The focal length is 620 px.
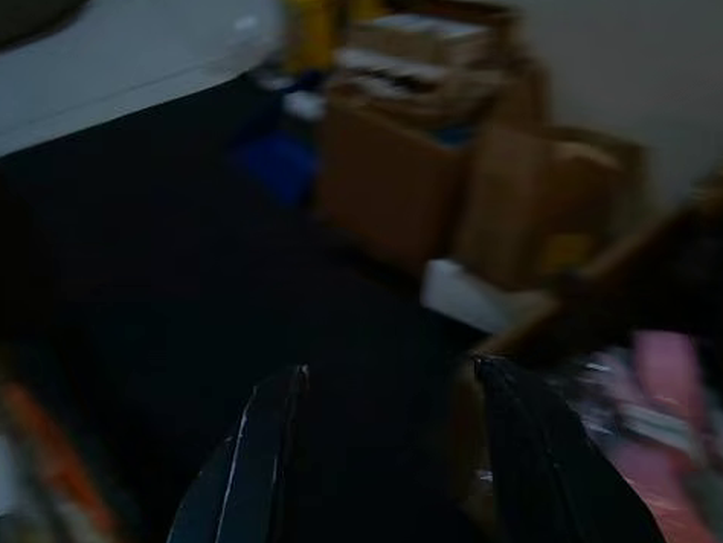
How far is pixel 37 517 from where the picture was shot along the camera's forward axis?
0.913 ft

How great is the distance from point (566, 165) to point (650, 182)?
6.17 inches

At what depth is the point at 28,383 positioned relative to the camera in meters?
0.326

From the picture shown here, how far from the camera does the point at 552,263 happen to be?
851 mm

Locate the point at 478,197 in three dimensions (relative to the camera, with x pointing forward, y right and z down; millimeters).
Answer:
(851, 158, -100)

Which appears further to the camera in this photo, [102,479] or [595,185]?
[595,185]

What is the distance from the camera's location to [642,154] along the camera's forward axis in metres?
0.855

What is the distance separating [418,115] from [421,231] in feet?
0.559

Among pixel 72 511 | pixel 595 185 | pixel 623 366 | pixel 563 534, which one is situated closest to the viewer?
pixel 563 534

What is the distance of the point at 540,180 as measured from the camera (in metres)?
0.783

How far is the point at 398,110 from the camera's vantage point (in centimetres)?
88.2

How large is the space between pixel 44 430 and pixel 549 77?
878 mm

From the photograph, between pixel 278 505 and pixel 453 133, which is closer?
pixel 278 505

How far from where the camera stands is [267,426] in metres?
0.085

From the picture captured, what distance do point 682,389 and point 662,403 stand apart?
0.027 metres

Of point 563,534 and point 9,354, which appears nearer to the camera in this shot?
point 563,534

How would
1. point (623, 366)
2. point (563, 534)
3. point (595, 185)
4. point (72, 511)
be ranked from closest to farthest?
1. point (563, 534)
2. point (72, 511)
3. point (623, 366)
4. point (595, 185)

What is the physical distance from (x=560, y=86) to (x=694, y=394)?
0.581 metres

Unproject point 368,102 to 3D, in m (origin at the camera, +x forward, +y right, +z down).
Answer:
(0.908, 0.009, -0.244)

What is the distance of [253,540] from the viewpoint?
0.067 m

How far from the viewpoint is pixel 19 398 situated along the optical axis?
1.027ft

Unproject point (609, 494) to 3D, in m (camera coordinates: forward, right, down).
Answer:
(0.074, 0.030, 0.027)

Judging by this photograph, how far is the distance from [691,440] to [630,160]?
0.473 m
